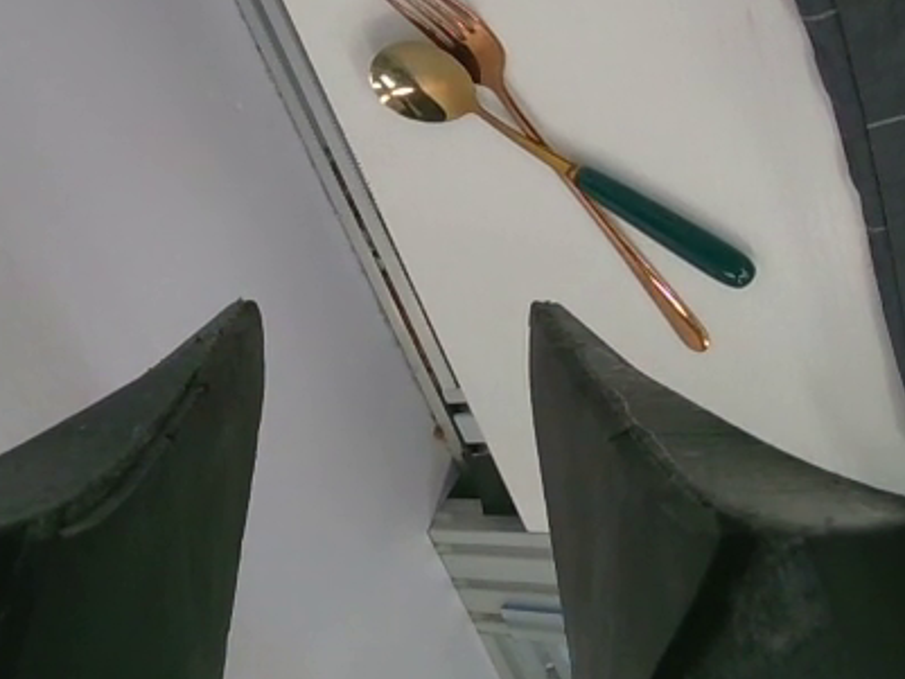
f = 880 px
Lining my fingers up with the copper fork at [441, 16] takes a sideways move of 1.9 cm to the right.
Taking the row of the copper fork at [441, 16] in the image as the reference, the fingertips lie below it.
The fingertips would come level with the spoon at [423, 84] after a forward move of 20.4 cm.
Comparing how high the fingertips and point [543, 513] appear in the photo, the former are higher.
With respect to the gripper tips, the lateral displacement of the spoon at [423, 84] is 1.1 cm to the right.
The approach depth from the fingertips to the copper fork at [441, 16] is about 22.8 cm.
